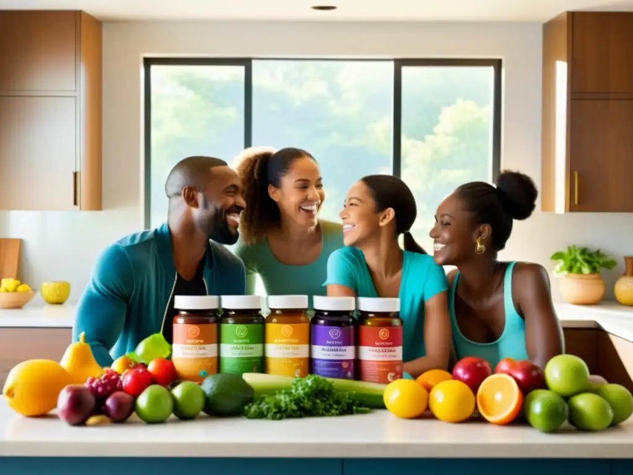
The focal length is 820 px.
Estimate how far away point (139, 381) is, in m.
1.59
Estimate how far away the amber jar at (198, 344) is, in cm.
167.0
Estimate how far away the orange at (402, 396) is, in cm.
160.1
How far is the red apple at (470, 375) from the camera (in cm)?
164.5
